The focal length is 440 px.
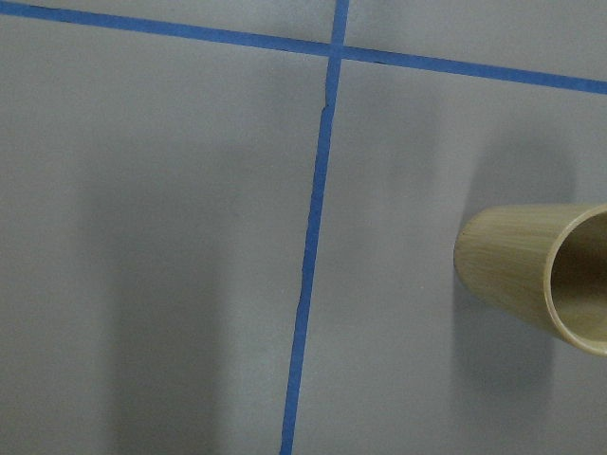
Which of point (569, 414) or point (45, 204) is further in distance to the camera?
point (569, 414)

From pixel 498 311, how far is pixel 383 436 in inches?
5.57

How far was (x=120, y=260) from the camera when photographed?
13.84 inches

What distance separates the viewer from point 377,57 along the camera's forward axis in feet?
1.148

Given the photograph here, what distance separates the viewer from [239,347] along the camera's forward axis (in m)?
0.358

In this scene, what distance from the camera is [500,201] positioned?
1.179ft

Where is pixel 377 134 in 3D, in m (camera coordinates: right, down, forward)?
(0.059, -0.074, 0.353)

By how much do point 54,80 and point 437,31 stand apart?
1.001 feet

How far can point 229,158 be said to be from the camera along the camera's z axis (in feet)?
1.149

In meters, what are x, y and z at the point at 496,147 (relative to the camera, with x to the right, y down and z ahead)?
(0.156, -0.064, 0.357)

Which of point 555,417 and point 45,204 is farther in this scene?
point 555,417

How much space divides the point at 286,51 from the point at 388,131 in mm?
103

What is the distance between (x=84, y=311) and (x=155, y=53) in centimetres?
21.3

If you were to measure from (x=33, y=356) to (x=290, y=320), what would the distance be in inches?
8.23

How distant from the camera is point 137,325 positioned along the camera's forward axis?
35.4cm

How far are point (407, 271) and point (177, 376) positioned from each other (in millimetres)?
206

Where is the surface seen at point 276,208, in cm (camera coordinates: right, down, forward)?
(-2.3, -1.5, 35.4)

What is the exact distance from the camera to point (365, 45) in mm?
349

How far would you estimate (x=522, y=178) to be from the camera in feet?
1.177

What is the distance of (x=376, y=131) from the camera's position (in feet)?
1.158
